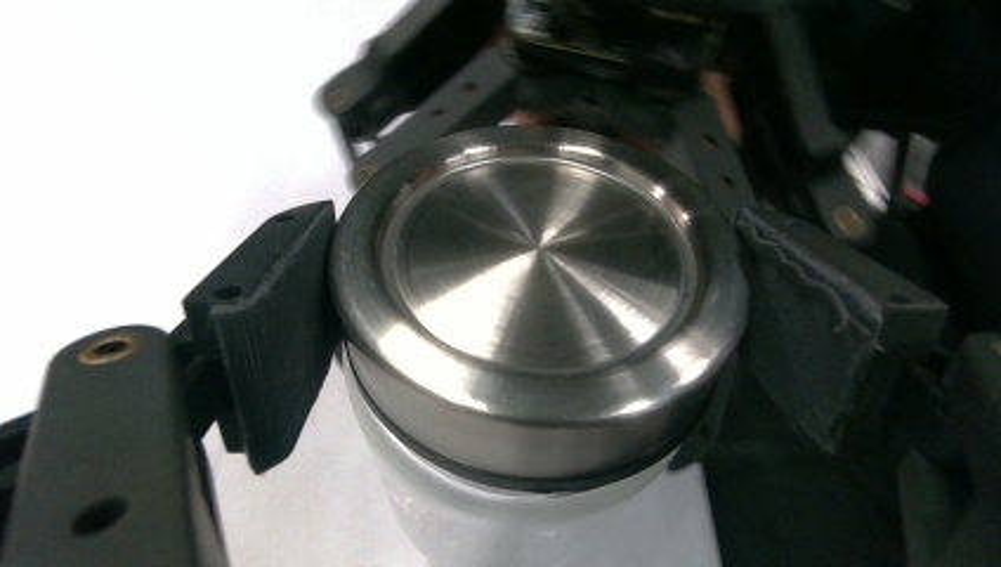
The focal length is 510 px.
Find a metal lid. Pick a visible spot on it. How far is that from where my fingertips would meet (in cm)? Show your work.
Where the fingertips would meet: pixel (523, 261), depth ≈ 10.8 cm
Metal lid: pixel (539, 294), depth ≈ 8.4 cm
Ahead = object depth - fingertip depth = 8.4 - 10.8 = -2.4 cm
Right of the fingertips ≈ 0.2 cm
Down from the fingertips ≈ 0.6 cm
Straight-line distance = √(ahead² + right² + down²) = √((-2.4)² + 0.2² + 0.6²) = 2.5 cm
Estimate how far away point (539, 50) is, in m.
0.129
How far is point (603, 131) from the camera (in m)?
0.131
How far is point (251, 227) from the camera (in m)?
0.282
